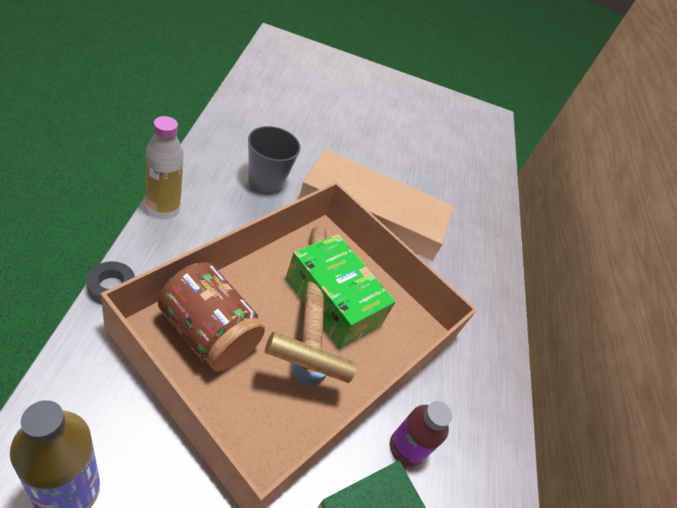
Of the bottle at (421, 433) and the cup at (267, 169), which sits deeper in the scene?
The cup.
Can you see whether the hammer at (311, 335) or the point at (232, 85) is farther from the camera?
The point at (232, 85).
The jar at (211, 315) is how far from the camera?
About 63.8 centimetres.
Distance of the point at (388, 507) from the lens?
About 60.9 centimetres.
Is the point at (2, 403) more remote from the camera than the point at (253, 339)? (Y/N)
Y.
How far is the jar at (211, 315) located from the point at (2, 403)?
About 100.0 centimetres.
